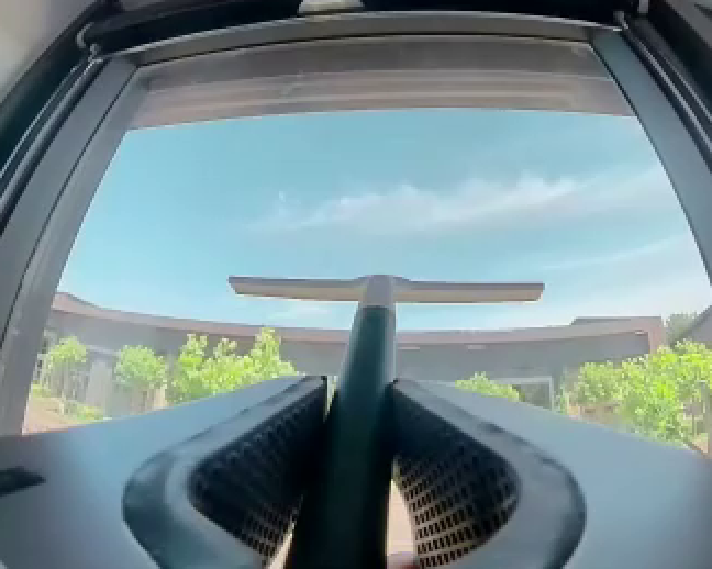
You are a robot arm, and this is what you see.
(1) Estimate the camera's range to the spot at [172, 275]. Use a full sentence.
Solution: The depth of the spot at [172, 275] is 331 millimetres.
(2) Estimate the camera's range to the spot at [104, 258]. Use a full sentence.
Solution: The depth of the spot at [104, 258] is 345 millimetres.
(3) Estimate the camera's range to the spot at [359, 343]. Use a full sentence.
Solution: The depth of the spot at [359, 343] is 130 millimetres.
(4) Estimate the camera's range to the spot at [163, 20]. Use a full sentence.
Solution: The depth of the spot at [163, 20] is 327 millimetres.
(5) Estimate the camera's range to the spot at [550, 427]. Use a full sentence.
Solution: The depth of the spot at [550, 427] is 76 millimetres.
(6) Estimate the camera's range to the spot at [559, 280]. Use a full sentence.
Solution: The depth of the spot at [559, 280] is 278 millimetres.
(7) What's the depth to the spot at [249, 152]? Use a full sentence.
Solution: The spot at [249, 152] appears at a camera distance of 372 millimetres.
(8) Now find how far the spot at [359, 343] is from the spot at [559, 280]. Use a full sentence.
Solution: From the spot at [559, 280] to the spot at [359, 343] it is 237 millimetres.
